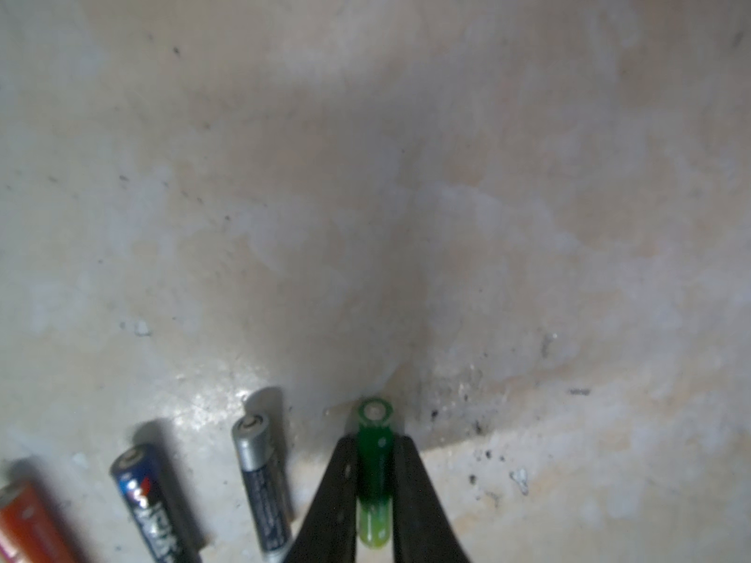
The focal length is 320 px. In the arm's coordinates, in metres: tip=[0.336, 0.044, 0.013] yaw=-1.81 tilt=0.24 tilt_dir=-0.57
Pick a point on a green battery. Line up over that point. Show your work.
Green battery: pixel (372, 422)
Going straight down, the gripper lands at: (376, 459)
Error right in the image ≈ -0.002 m
Error up in the image ≈ 0.016 m
Image right, in the arm's axes = (cos(yaw), sin(yaw)) = (cos(-1.81), sin(-1.81)) = (-0.237, -0.972)
Image up, in the arm's axes = (-sin(yaw), cos(yaw)) = (0.972, -0.237)
Move = error right × image right + error up × image up = -0.002 × (-0.237, -0.972) + 0.016 × (0.972, -0.237) = (0.016, -0.002) m
New position = tip + move = (0.336, 0.044) + (0.016, -0.002) = (0.352, 0.042) m
Length of the move = √(0.016² + (-0.002)²) = 0.016 m
Lined up before the move (within 0.02 m)? 0.016 < 0.02, so yes
